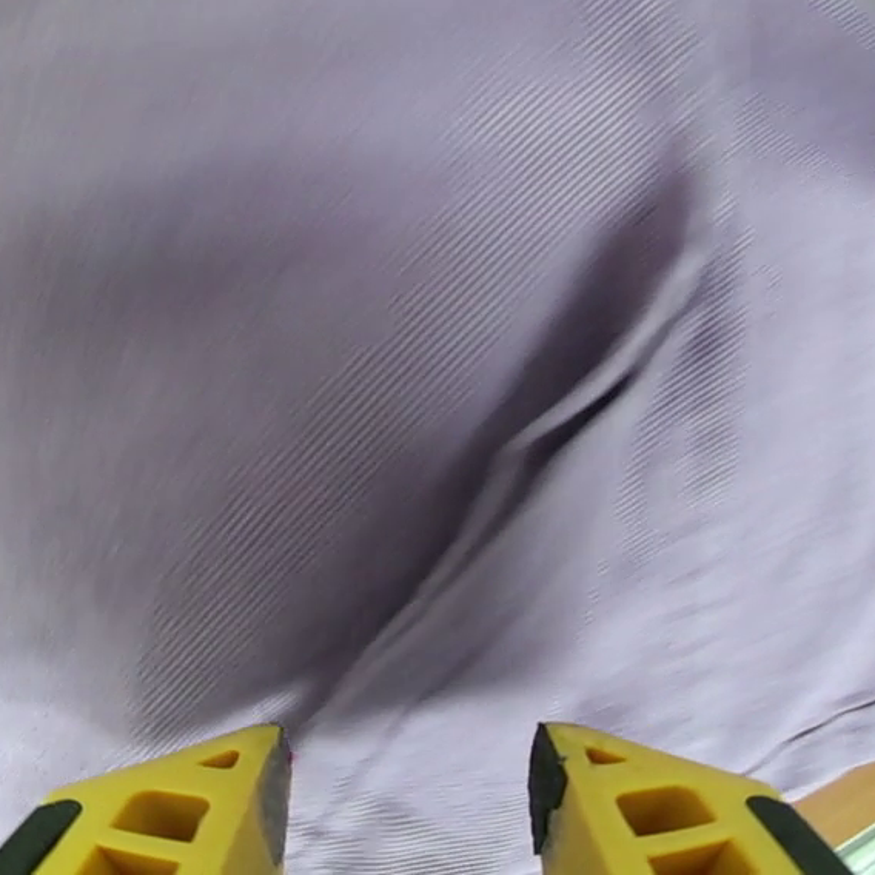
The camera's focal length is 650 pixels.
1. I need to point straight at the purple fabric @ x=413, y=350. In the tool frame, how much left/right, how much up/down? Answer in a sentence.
To line the gripper up with the purple fabric @ x=413, y=350 in its own frame, it should move 0.004 meters to the left and 0.046 meters up.
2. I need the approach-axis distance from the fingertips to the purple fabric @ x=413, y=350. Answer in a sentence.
Only counting the approach direction, the purple fabric @ x=413, y=350 is forward of the fingertip plane by 0.043 meters.
